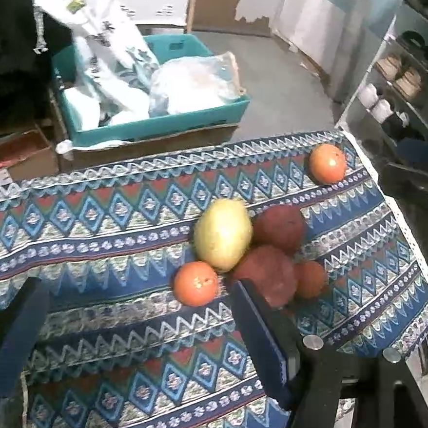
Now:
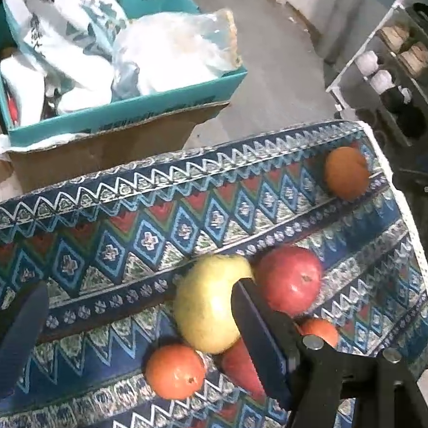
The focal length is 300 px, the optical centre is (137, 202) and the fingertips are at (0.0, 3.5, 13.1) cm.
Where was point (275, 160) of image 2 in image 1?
[268, 154]
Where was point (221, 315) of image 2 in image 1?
[229, 241]
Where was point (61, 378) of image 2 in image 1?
[109, 285]
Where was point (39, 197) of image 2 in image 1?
[102, 167]
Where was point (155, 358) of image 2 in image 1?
[181, 272]
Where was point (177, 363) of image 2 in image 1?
[197, 272]
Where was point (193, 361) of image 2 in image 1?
[209, 272]
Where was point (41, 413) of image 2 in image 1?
[91, 310]
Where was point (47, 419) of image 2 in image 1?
[95, 315]
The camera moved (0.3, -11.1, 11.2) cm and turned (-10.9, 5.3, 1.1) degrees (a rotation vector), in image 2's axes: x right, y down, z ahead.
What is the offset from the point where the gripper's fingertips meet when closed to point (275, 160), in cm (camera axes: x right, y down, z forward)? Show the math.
Same point in image 1: (268, 154)
Lens distortion: significant, but it mostly cancels in the depth
Without the rotation = (268, 154) rotated by (10.9, -5.3, -1.1) degrees = (240, 93)
Disparity in y = 93 - 160 = -67 px
Pixels from centre = 93 - 202 = -109 px
Depth = (focal length · move down - pixels from centre · move ahead) / disparity = (300 · (-11.1) - (-109) · 11.2) / (-67) = (-3330 - (-1220.8)) / (-67) = -2109.2 / (-67) = 31.5 cm
Right of the camera ≈ 15.8 cm
Down from the camera ≈ -4.8 cm
From the fingertips = (right, down, depth) - fingertips = (15.8, -4.8, 31.5) - (0.0, 3.5, 13.1) = (15.8, -8.3, 18.4) cm
Between the fingers? no
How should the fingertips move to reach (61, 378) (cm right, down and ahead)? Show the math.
Same point in image 1: (109, 285)
Lens distortion: too large to triangulate
Depth ≈ 20.4 cm
Right of the camera ≈ -6.1 cm
Down from the camera ≈ 14.1 cm
From the fingertips = (right, down, depth) - fingertips = (-6.1, 14.1, 20.4) - (0.0, 3.5, 13.1) = (-6.1, 10.6, 7.3) cm
Between the fingers? no
